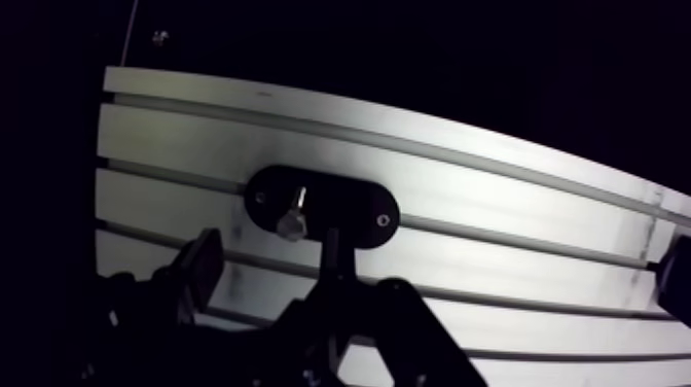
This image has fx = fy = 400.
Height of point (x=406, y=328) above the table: 17 centimetres
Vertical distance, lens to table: 26 centimetres
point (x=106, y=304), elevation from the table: 16 centimetres
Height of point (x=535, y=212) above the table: 0 centimetres
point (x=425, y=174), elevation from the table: 0 centimetres
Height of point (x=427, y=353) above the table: 18 centimetres
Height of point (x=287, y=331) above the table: 17 centimetres
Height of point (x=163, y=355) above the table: 19 centimetres
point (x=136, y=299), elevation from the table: 16 centimetres
